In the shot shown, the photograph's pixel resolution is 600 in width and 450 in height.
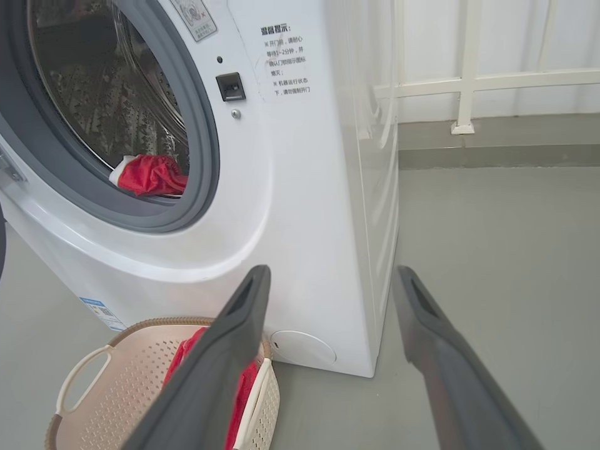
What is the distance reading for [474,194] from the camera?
0.75 m

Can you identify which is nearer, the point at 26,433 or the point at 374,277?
the point at 374,277

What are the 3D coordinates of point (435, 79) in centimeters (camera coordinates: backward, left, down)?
(-82.1, -38.2, -41.0)

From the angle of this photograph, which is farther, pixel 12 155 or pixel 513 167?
pixel 513 167

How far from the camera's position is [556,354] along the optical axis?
413mm

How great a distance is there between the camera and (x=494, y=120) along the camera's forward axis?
88.9cm

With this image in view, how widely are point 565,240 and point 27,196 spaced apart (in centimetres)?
94.6

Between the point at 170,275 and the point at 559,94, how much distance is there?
3.569 ft

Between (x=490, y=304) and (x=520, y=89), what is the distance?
68.9 centimetres

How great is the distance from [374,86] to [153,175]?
0.32 metres

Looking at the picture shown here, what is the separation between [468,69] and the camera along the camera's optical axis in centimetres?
76.9

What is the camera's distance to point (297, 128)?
236 mm

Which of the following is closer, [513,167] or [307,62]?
[307,62]

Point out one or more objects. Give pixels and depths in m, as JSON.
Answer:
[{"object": "white railing", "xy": [546, 79], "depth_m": 0.743}]

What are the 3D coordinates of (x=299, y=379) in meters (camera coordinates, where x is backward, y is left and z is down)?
(-0.484, 0.000, 0.246)

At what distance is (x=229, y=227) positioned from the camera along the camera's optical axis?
1.193ft

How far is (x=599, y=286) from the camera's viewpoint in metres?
0.47

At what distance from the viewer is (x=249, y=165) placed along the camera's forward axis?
0.30m
